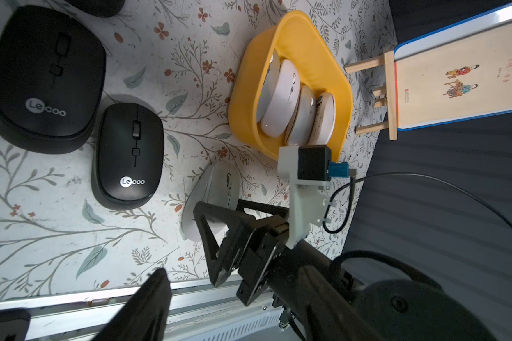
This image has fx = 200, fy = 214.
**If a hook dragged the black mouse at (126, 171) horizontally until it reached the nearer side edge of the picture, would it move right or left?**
left

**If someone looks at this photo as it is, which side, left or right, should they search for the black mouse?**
left

